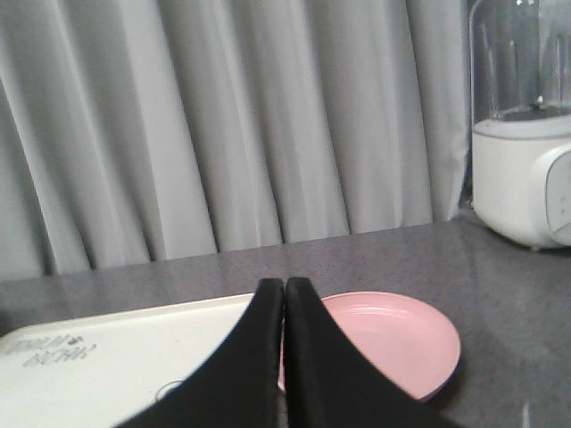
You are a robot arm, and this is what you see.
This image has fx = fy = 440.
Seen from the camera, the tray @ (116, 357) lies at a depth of 54.7 cm.
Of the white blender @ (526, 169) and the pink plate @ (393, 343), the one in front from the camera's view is the pink plate.
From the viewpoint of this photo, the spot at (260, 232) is 84.4 cm away.
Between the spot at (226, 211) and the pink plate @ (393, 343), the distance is 45.0 cm.
